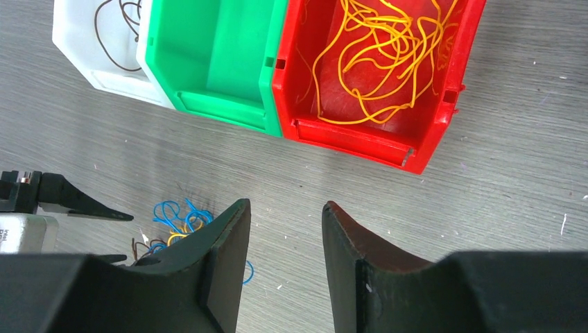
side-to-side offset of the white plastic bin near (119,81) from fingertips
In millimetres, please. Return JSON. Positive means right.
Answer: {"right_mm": -178}
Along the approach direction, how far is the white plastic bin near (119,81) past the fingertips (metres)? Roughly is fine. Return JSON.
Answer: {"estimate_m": 0.19}
